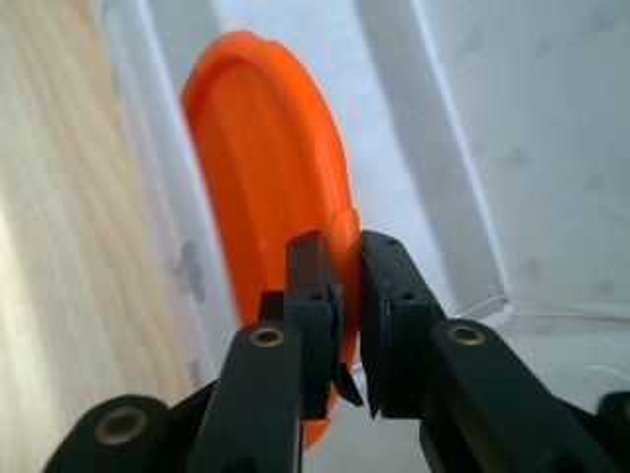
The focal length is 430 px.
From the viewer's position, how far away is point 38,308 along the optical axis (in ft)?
0.870

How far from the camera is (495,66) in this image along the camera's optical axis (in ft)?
1.115

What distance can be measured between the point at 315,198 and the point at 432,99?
31.0 cm

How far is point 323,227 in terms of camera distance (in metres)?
0.109

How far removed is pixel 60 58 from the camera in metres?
0.289

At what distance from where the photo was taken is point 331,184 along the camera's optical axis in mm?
108

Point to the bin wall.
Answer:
(152, 198)

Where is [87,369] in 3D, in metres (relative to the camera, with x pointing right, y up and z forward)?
(-0.146, -0.085, 0.270)

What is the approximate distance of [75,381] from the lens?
26.7cm

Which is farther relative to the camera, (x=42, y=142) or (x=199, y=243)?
(x=42, y=142)

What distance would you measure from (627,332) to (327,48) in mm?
301

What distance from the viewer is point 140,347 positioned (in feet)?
0.927

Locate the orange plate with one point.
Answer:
(270, 198)

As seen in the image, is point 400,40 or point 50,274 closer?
point 50,274

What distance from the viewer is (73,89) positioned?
289mm

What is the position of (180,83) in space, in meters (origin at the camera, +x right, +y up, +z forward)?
(-0.099, 0.112, 0.311)

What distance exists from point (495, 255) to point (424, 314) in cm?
33.7

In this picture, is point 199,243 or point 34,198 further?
point 34,198

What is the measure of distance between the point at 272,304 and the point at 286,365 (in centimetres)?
2.7
